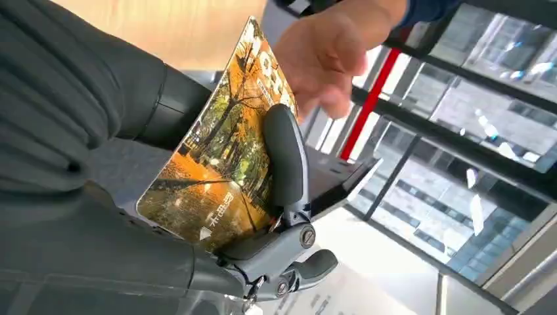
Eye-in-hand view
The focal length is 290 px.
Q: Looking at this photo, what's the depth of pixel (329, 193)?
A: About 1113 millimetres
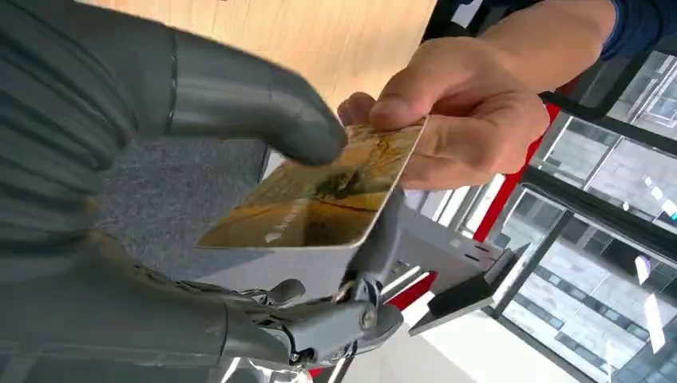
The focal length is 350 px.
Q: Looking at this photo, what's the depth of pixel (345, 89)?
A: About 424 millimetres
